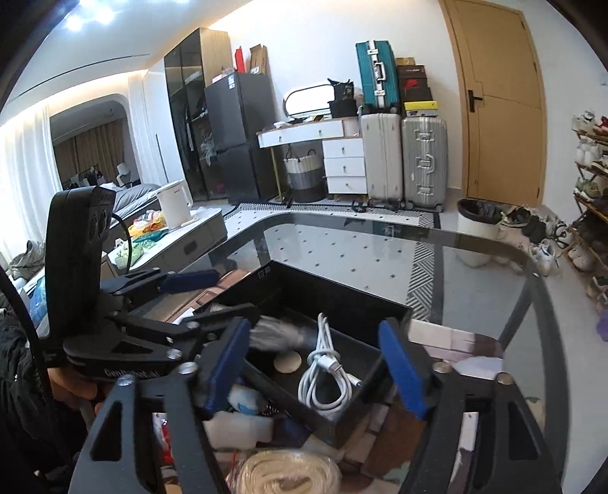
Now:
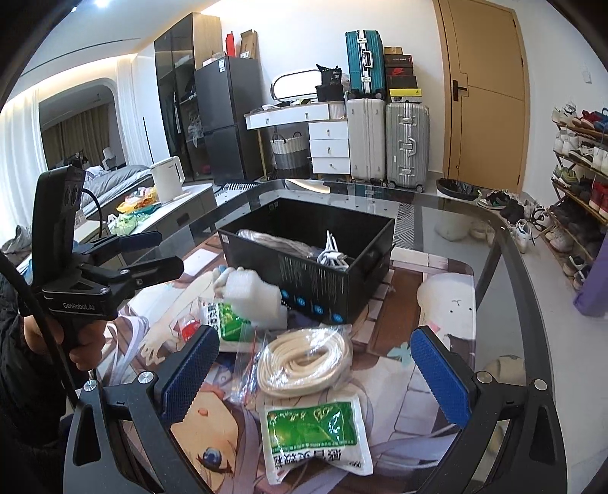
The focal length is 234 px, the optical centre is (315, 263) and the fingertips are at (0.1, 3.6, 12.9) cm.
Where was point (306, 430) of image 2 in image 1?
out of view
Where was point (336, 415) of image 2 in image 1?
out of view
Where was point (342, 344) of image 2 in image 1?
[328, 475]
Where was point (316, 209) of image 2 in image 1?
[314, 280]
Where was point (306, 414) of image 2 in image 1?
out of view
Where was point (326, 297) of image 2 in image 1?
[315, 424]
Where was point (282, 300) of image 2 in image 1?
[267, 406]
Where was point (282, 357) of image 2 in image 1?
[262, 479]
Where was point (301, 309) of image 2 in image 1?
[290, 417]
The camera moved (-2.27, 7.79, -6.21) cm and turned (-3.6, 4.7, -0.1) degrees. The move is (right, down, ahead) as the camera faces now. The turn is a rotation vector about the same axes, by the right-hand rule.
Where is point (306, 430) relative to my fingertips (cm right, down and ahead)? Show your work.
In image 1: out of view, so can't triangulate
Depth ~ 13.8 cm
Right of the camera ~ -0.7 cm
Down from the camera ~ 12.2 cm
From the fingertips = (right, down, depth) - fingertips = (-0.7, 12.2, 13.8) - (0.1, 3.6, 12.9) = (-0.8, 8.6, 0.9) cm
Between the fingers? no
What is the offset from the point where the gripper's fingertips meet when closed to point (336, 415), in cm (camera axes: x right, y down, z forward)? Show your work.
In image 1: out of view, so can't triangulate
Depth ~ 14.8 cm
Right of the camera ~ 1.5 cm
Down from the camera ~ 11.5 cm
From the fingertips = (right, down, depth) - fingertips = (1.5, 11.5, 14.8) - (0.1, 3.6, 12.9) = (1.4, 7.9, 1.9) cm
Between the fingers? no
